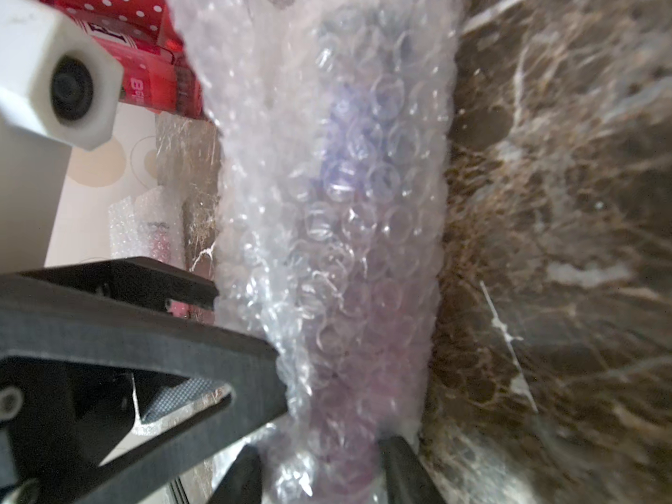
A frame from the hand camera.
The alignment correction needed for the bubble wrap sheet at (324, 69) in the gripper's own frame is 0.1cm left and 9.5cm up.
Ignoring sideways offset, the bubble wrap sheet at (324, 69) is ahead of the fingertips along the tool axis by 3.0cm.
